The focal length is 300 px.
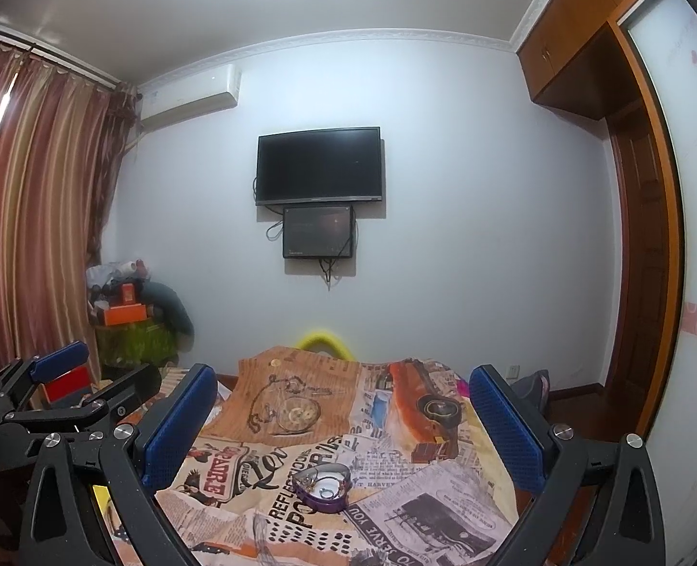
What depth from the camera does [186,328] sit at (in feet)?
5.719

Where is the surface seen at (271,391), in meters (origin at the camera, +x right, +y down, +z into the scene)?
(-0.232, 0.328, 0.839)

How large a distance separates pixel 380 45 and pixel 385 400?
206.5cm

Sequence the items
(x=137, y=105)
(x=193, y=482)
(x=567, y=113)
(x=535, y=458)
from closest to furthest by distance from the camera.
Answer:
(x=535, y=458) → (x=193, y=482) → (x=567, y=113) → (x=137, y=105)

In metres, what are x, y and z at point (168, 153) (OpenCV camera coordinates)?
(-1.304, -0.947, 1.737)

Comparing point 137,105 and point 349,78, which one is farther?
point 137,105

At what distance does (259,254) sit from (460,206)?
121.0 cm

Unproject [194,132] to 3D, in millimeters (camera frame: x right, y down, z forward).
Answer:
(-1080, -1069, 1703)

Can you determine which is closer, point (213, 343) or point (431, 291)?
point (431, 291)

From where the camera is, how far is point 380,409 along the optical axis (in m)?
0.820

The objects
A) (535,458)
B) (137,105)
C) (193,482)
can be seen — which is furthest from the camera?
(137,105)

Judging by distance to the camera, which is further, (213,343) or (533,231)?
(213,343)

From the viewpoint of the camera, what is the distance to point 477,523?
30.1 cm

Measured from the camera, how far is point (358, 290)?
1.685 m

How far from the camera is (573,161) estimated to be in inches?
57.06

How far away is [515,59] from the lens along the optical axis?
4.636 ft

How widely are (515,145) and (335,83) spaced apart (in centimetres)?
119.5

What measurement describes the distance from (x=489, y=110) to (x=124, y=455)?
206.8cm

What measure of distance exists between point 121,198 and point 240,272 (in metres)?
1.302

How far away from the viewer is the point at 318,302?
5.630 ft

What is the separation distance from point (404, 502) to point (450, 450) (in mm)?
329

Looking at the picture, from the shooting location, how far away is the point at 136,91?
1636 millimetres

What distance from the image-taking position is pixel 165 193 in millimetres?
1761
